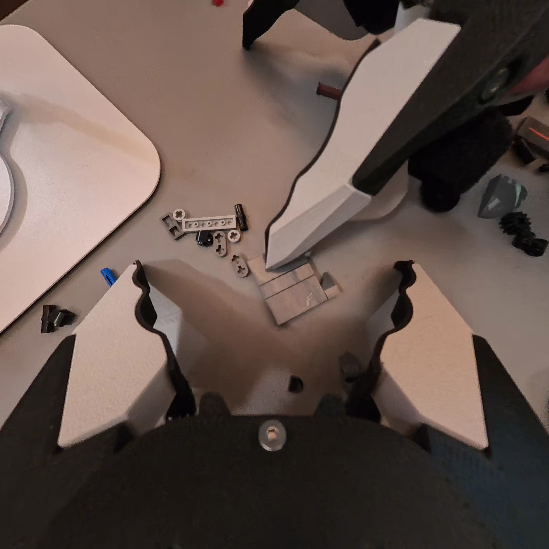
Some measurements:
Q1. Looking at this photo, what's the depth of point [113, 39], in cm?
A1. 16

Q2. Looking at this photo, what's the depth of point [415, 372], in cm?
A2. 7

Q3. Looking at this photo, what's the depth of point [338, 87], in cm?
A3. 15

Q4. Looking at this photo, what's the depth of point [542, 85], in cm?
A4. 8

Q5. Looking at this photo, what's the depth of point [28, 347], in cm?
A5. 13

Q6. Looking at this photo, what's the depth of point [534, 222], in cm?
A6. 14

